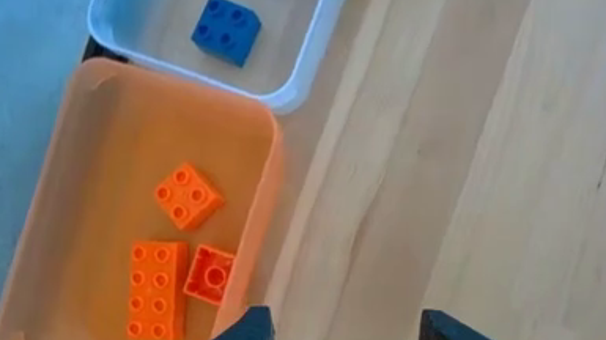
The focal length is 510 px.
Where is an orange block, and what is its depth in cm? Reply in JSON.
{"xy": [189, 199], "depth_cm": 32.0}
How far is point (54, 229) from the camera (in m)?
0.322
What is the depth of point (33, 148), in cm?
126.2
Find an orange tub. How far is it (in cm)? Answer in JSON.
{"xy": [147, 121], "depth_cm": 34.4}
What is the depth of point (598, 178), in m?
0.303
